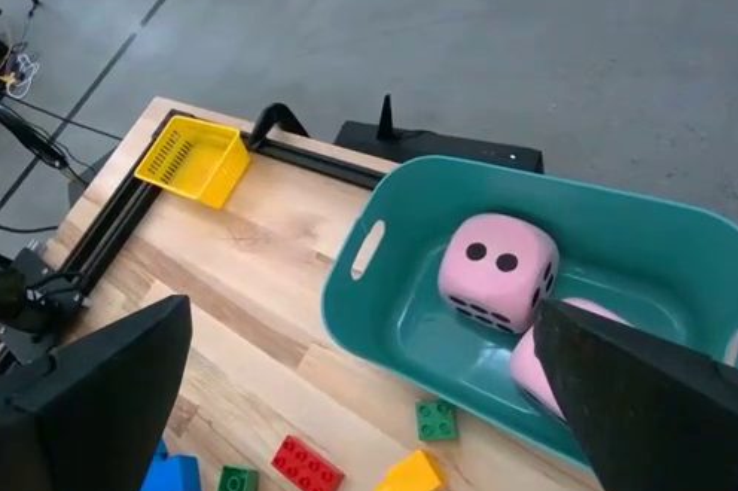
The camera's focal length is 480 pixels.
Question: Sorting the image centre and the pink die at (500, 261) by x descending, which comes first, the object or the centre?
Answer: the object

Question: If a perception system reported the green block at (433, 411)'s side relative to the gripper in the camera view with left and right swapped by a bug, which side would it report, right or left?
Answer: left

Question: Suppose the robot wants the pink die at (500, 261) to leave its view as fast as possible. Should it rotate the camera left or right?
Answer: left

